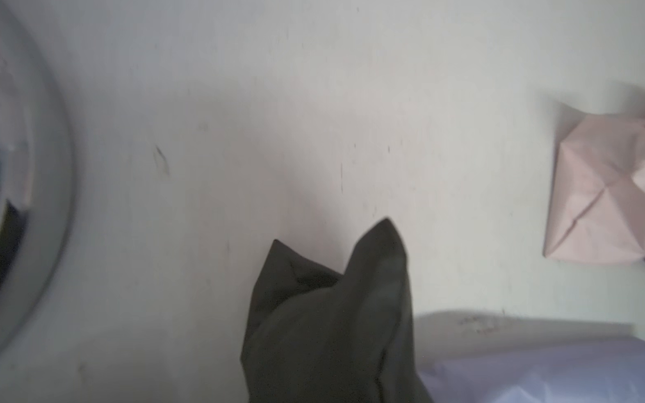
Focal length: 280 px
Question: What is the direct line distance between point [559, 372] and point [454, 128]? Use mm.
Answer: 109 mm

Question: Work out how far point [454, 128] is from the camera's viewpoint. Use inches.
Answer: 5.3 in

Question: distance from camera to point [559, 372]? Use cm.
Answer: 11.2 cm

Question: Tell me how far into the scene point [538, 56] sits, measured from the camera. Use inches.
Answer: 6.1 in

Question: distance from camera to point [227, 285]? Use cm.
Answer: 10.4 cm

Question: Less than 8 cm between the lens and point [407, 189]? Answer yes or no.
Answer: no

